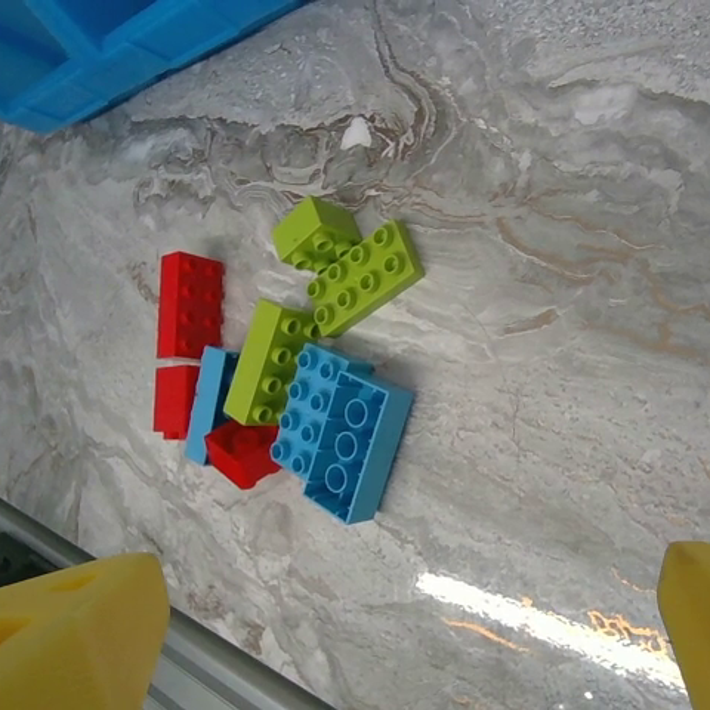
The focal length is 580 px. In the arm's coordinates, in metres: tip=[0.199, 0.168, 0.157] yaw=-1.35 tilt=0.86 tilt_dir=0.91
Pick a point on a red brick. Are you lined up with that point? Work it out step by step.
Red brick: pixel (193, 303)
Where the gripper would land, going straight down: (648, 508)
Gap right in the picture ≈ -0.244 m
Gap up in the picture ≈ 0.114 m
Picture right, in the arm's axes = (cos(yaw), sin(yaw)) = (cos(-1.35), sin(-1.35)) = (0.219, -0.976)
Picture up, in the arm's axes = (-sin(yaw), cos(yaw)) = (0.976, 0.219)
Move = gap right × picture right + gap up × picture up = -0.244 × (0.219, -0.976) + 0.114 × (0.976, 0.219) = (0.058, 0.263) m
Goal = tip + move = (0.199, 0.168) + (0.058, 0.263) = (0.257, 0.431) m
Length of the move = √(0.058² + 0.263²) = 0.269 m
Lined up (within 0.02 m)? 0.269 ≥ 0.02, so no
